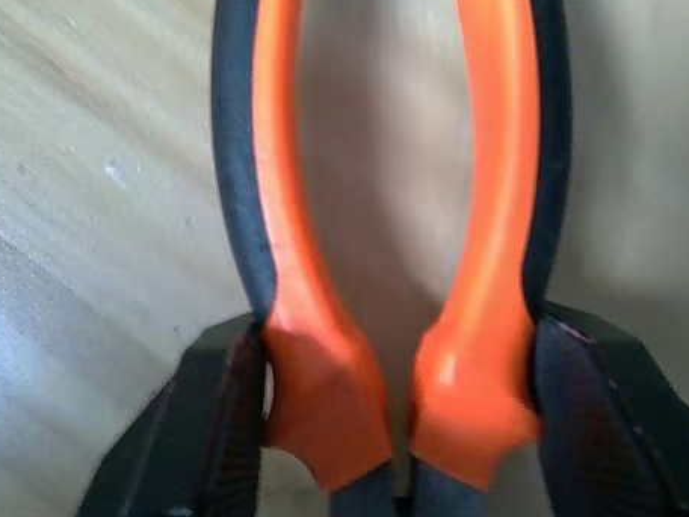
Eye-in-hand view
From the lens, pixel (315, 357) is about 83 millimeters away.
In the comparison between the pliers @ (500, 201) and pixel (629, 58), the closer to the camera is the pliers @ (500, 201).
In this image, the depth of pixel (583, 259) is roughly 111 millimeters.
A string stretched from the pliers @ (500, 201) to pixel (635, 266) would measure 45 millimeters.
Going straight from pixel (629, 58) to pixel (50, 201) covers 115 millimeters.
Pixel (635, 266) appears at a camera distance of 112 millimeters.
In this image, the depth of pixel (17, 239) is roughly 113 millimeters.
